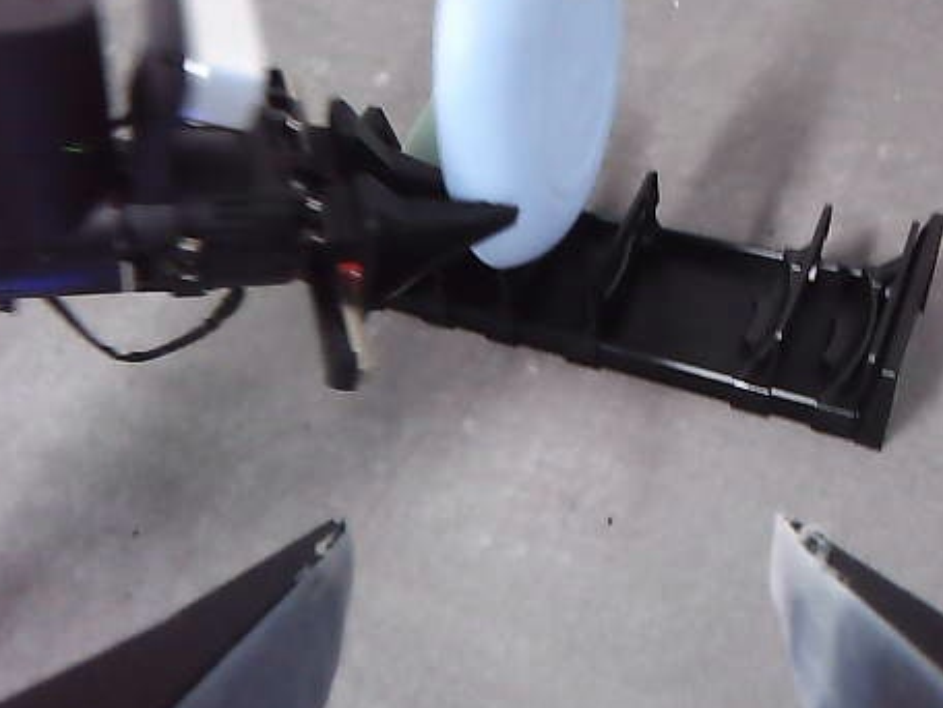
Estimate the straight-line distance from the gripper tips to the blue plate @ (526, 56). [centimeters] 35.2cm
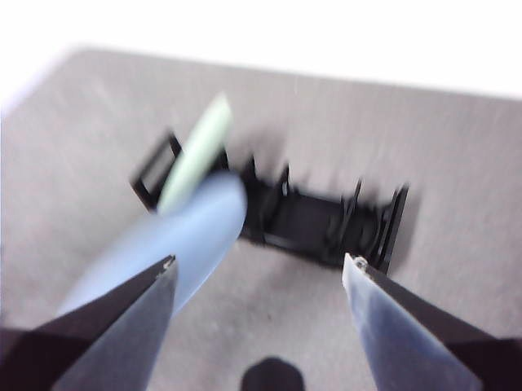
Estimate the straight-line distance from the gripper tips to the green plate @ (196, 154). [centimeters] 38.1cm
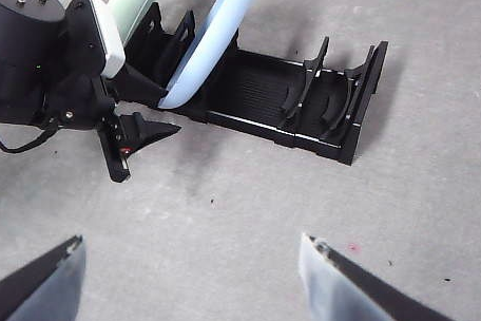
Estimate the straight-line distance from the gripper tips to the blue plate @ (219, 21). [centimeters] 34.7cm
